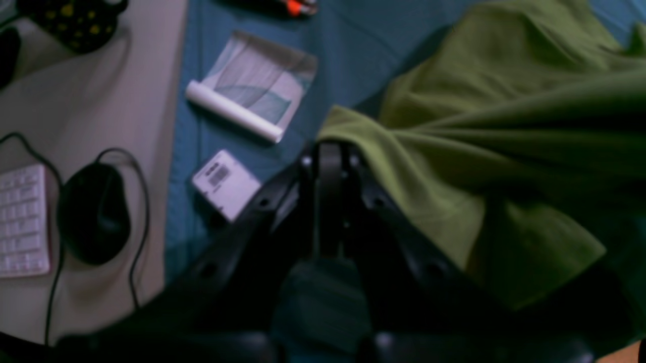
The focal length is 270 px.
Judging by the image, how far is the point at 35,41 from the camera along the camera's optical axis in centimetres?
36.3

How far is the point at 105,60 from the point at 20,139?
142 mm

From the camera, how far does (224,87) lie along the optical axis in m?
0.310

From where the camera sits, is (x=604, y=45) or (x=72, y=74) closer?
(x=604, y=45)

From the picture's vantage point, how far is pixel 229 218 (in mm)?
264

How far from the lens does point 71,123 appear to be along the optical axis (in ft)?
1.082

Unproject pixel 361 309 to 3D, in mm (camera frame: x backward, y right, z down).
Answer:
(-247, 29, 113)

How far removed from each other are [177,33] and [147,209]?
8.58 inches

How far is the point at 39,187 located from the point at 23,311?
13.6 cm

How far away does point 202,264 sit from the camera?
0.064m

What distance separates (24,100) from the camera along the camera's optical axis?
0.345 m

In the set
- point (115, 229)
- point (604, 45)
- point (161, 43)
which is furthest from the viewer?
point (161, 43)

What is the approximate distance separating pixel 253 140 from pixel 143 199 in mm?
138

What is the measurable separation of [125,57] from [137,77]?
3.6cm

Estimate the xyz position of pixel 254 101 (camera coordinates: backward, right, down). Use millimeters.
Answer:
(-302, -81, -91)

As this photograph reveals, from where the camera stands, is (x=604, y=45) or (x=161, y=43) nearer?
(x=604, y=45)

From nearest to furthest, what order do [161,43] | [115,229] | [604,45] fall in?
[604,45], [115,229], [161,43]

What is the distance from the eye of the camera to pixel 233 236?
0.235 feet

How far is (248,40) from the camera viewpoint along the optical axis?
322 millimetres

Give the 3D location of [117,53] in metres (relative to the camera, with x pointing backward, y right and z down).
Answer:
(-0.342, -0.266, -0.165)

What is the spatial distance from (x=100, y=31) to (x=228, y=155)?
24.5cm

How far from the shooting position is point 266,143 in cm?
29.2
